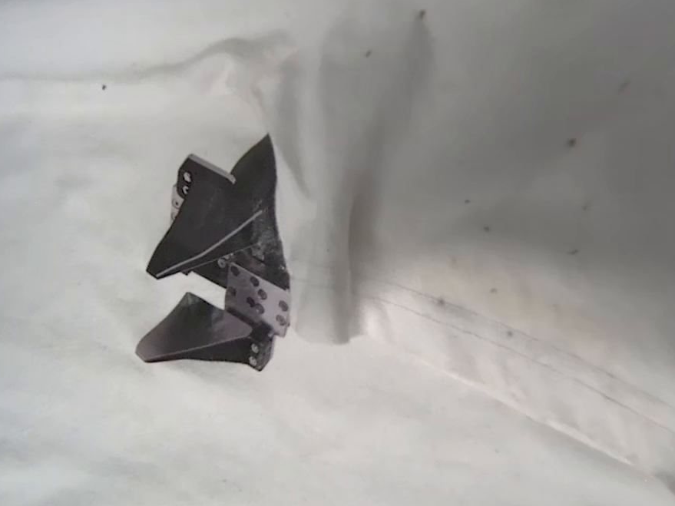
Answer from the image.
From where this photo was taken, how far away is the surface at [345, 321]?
Maybe 17.4 centimeters.
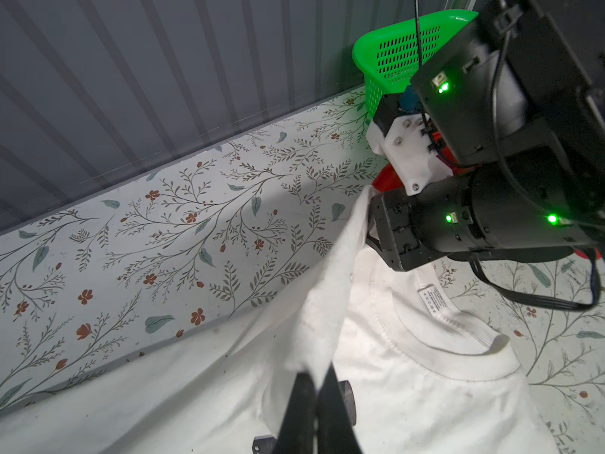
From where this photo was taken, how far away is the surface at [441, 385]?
Maybe 25.7 centimeters.
